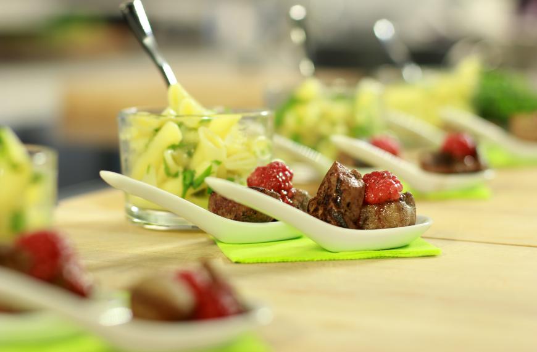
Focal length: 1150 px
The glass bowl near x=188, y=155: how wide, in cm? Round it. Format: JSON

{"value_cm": 10}

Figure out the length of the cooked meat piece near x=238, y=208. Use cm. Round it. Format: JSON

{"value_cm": 4}

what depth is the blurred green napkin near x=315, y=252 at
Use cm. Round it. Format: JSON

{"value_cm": 65}

